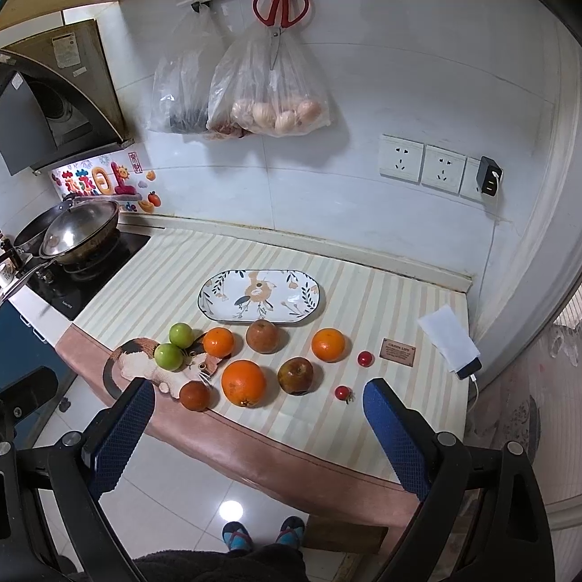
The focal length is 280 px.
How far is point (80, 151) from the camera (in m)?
0.688
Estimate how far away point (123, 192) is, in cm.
90.8
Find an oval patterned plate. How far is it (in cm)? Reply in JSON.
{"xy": [259, 295], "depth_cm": 64.9}
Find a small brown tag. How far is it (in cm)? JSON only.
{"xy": [396, 352], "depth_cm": 50.6}
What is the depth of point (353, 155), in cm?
49.3
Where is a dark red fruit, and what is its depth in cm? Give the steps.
Location: (195, 395)
Edge pixels: (179, 393), (210, 398)
Size in the image = sqrt((210 - 179)**2 + (398 - 393)**2) = 31 px
True size ~ 5.6 cm
Depth = focal length * true size / size in the image = 280 * 5.6 / 31 = 50.6 cm
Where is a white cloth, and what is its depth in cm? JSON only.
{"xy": [450, 342], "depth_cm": 48.0}
